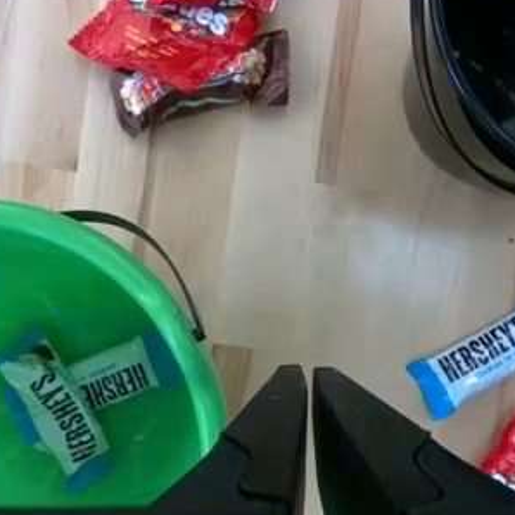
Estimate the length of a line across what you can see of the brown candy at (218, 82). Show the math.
Real span ~ 9.3 cm
Edges: (117, 108), (288, 65)
Span in the image = sqrt((288 - 117)**2 + (108 - 65)**2) = 176 px
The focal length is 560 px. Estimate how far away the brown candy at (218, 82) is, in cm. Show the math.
Depth = focal length * real span / span in the image = 560 * 9.3 / 176 = 29.6 cm
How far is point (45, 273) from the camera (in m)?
0.268
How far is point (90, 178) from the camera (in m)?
0.312
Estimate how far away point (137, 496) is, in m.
0.287
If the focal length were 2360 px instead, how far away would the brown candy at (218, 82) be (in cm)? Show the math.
Depth = focal length * real span / span in the image = 2360 * 9.3 / 176 = 124.7 cm
